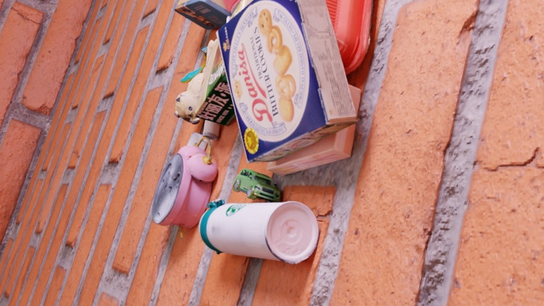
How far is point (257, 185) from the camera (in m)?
0.932
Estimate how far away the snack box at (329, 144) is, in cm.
89.0
